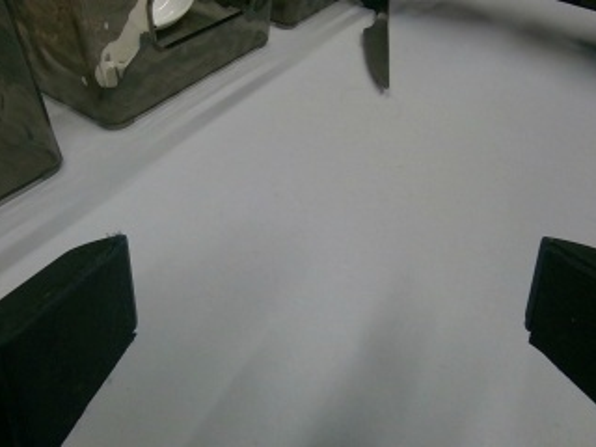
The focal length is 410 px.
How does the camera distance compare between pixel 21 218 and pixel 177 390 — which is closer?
pixel 177 390

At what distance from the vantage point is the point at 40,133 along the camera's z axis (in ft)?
0.56

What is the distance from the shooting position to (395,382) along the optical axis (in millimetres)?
146

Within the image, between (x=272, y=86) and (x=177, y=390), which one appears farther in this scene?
(x=272, y=86)

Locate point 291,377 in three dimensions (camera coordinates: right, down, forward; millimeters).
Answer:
(-2, 54, 142)

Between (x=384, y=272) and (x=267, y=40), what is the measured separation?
0.21m

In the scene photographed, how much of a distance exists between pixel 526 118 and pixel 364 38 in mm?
139

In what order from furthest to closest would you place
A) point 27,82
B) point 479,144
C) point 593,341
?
point 479,144 > point 27,82 > point 593,341

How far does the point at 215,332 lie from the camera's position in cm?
14.9

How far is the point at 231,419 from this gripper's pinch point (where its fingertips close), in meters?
0.07

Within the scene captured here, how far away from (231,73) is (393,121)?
0.11 meters

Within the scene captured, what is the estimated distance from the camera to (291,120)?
0.24 m

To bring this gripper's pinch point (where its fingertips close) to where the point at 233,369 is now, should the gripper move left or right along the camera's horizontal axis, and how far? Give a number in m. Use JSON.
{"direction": "left", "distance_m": 0.031}

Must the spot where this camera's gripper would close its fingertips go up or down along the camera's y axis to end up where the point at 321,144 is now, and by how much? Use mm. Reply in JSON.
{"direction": "up", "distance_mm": 53}

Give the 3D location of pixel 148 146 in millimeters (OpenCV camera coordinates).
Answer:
(-78, -40, 210)

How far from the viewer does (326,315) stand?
160 mm

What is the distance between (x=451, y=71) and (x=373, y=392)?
261mm

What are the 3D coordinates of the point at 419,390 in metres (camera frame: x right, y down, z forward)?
(0.044, 0.060, 0.145)

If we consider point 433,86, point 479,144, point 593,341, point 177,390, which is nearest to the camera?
point 593,341

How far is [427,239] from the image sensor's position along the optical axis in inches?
7.62

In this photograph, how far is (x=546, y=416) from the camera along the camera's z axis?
5.70 inches

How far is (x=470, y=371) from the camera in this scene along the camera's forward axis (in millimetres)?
152

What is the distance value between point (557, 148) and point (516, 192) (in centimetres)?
6.6

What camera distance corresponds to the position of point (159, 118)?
226 mm

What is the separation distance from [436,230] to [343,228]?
0.05 meters

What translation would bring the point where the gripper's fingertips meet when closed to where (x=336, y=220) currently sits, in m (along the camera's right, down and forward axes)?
(0.010, -0.009, 0.080)

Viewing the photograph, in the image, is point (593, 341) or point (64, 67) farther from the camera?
point (64, 67)
